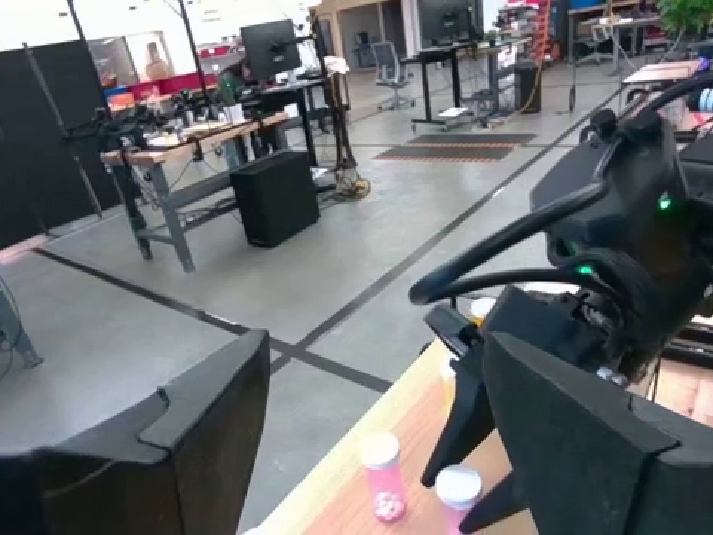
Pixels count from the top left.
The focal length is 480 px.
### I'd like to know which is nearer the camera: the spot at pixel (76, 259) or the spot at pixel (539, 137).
The spot at pixel (76, 259).

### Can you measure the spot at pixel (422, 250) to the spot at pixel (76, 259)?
Roughly 2.81 m in a straight line.

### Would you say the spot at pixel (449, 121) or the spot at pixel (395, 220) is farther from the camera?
Looks like the spot at pixel (449, 121).

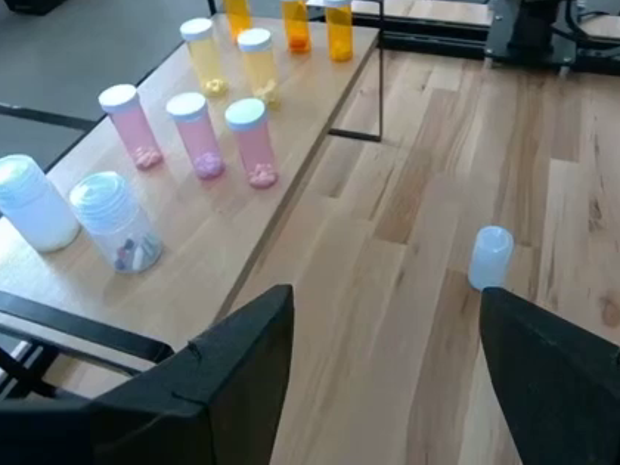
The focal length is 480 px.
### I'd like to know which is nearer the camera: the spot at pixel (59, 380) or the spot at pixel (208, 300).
The spot at pixel (208, 300).

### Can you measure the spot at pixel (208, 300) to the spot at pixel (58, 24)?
Roughly 3.21 m in a straight line.

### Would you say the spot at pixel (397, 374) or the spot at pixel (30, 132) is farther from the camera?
Looks like the spot at pixel (30, 132).

